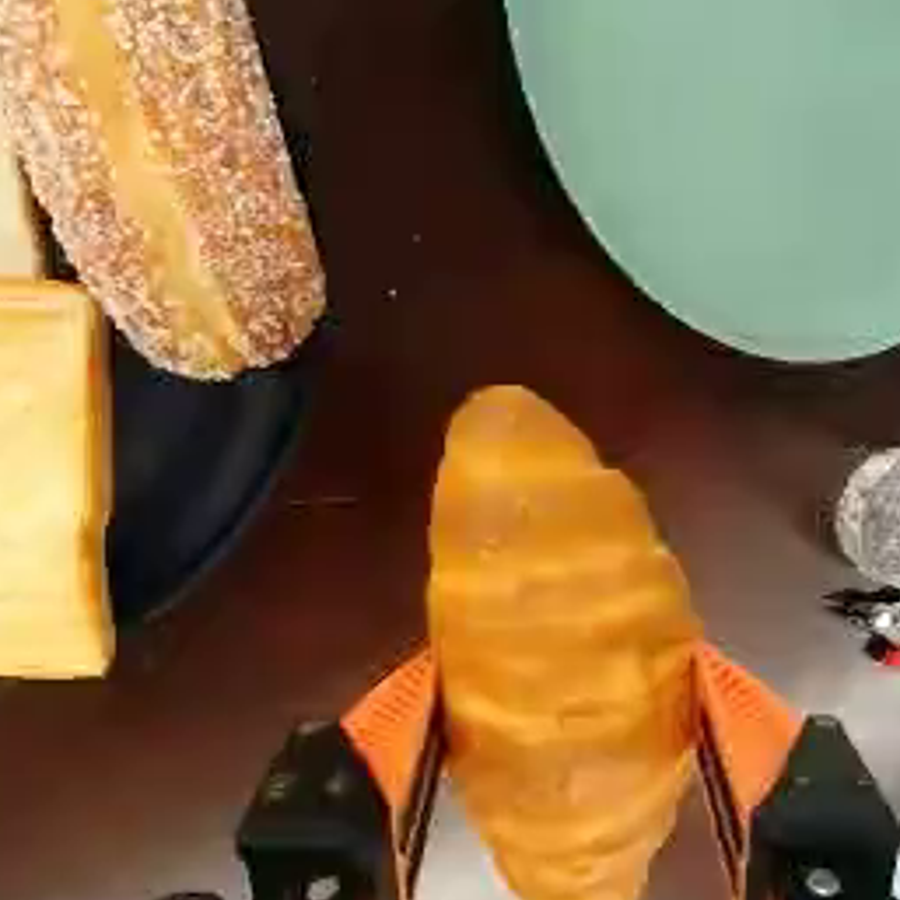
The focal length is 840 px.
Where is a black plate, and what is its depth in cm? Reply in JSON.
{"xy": [204, 457], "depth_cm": 26.2}
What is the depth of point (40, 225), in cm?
22.5
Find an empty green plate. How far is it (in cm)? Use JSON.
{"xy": [800, 19], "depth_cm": 30.6}
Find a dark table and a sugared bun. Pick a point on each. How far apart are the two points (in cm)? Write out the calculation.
Dark table: at (414, 264), depth ≈ 28.2 cm
Sugared bun: at (141, 78), depth ≈ 18.5 cm
Offset in the image plane ≈ 4.3 cm
Depth offset = 28.2 − 18.5 = 9.7 cm
Straight-line distance = √(offset in the image plane² + depth offset²) = √(4.3² + 9.7²) = 10.6 cm
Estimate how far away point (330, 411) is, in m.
0.283
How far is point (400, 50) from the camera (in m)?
0.266
